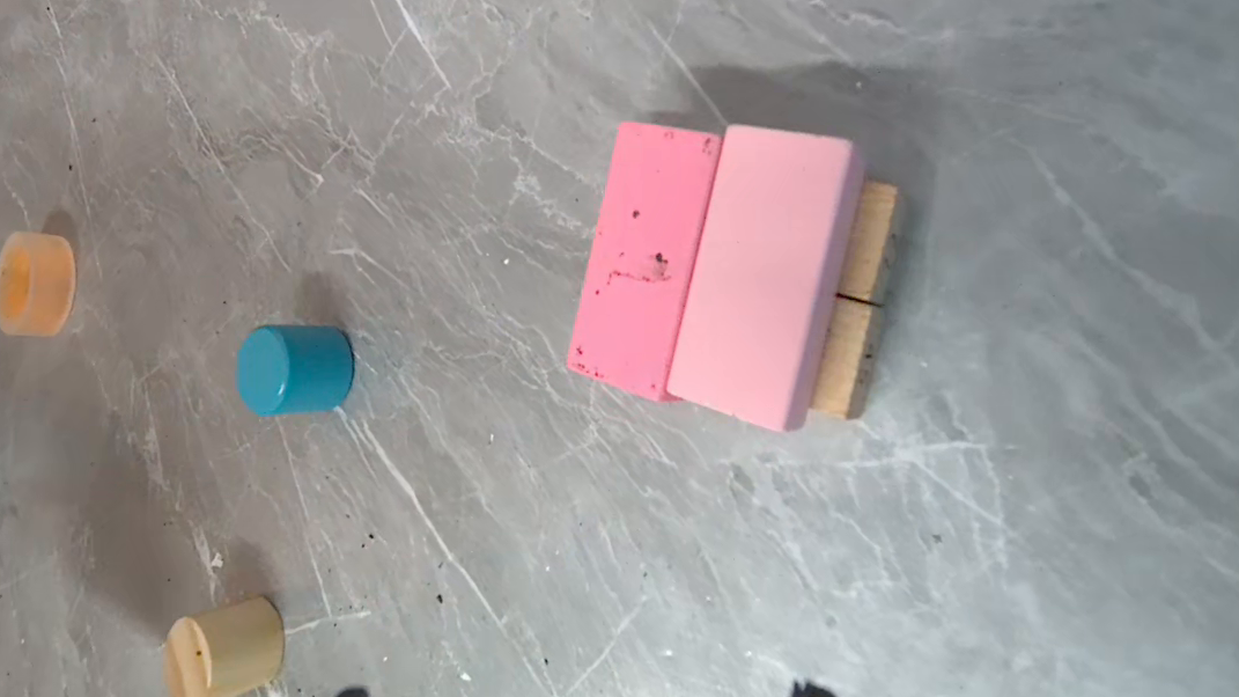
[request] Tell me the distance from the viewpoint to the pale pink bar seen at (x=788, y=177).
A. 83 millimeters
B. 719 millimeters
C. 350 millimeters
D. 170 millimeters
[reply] D. 170 millimeters
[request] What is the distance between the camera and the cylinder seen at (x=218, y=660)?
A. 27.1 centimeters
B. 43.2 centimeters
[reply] A. 27.1 centimeters
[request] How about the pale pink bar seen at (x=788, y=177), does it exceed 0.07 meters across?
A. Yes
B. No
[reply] B. No
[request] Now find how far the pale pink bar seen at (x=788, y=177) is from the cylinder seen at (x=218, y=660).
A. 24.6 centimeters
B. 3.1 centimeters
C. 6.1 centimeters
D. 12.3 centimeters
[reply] A. 24.6 centimeters
